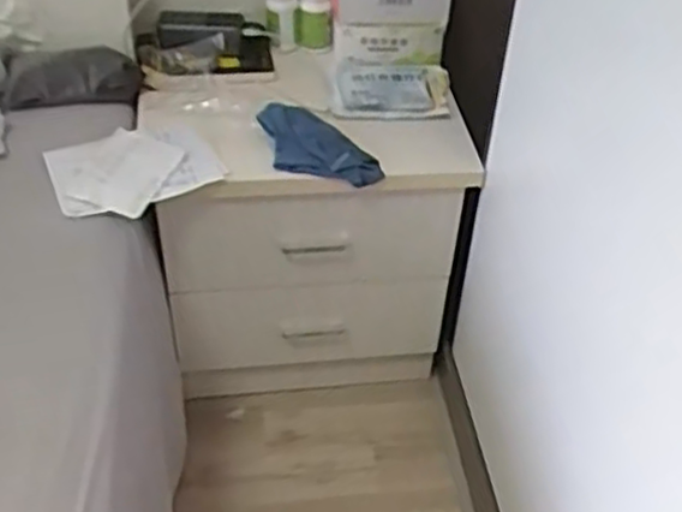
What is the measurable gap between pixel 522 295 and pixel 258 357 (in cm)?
45.2

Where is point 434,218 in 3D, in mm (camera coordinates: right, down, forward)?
(138, -56, 1234)

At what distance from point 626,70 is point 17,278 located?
2.816 feet

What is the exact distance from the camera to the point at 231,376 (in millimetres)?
1435

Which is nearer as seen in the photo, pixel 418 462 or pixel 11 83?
pixel 11 83

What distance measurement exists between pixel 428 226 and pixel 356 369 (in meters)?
0.35

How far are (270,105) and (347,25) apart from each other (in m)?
0.21

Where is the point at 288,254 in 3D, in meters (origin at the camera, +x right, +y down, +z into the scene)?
(-0.076, -0.002, 1.235)

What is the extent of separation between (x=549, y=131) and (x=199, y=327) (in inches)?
24.18

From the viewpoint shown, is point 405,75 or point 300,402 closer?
point 405,75

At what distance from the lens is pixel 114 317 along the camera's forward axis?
114.3 cm

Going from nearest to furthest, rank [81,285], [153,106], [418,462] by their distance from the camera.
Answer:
[81,285] → [153,106] → [418,462]

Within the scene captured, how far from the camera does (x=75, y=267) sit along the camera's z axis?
110.4 centimetres

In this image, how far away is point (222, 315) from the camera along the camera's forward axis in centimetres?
132.0

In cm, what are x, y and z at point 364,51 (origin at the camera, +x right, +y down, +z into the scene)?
(3.8, -32.2, 134.1)

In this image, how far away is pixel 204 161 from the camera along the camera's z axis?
1.13m

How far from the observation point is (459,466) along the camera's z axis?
1419mm

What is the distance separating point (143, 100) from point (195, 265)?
249 millimetres

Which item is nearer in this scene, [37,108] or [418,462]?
[37,108]

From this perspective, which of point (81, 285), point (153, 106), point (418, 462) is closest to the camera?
point (81, 285)

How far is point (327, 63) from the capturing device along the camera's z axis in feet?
4.51

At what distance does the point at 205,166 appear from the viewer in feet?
3.69

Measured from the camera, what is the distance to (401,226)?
4.053 feet
